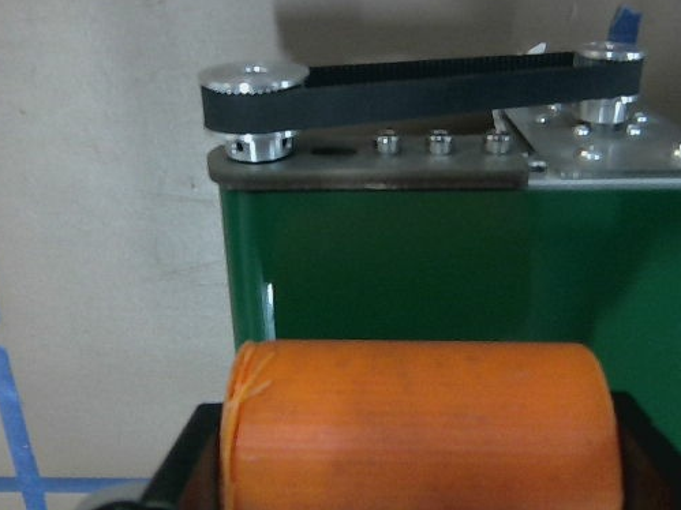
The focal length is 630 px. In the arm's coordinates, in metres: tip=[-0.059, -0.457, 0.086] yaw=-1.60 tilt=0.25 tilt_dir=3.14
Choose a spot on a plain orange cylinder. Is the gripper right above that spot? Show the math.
Plain orange cylinder: at (345, 426)
Where the gripper would land: (406, 413)
Error right in the image ≈ -0.014 m
Error up in the image ≈ 0.015 m (measured in the arm's xy plane; from this camera angle, the point appears below the landing spot)
Image right, in the arm's axes = (cos(yaw), sin(yaw)) = (cos(-1.60), sin(-1.60)) = (-0.029, -1.000)
Image up, in the arm's axes = (-sin(yaw), cos(yaw)) = (1.000, -0.029)
Move = error right × image right + error up × image up = -0.014 × (-0.029, -1.000) + 0.015 × (1.000, -0.029) = (0.015, 0.014) m
Target = tip + move = (-0.059, -0.457) + (0.015, 0.014) = (-0.044, -0.443) m
Distance to move = √(0.015² + 0.014²) = 0.021 m
Lined up (within 0.02 m)? 0.021 ≥ 0.02, so no
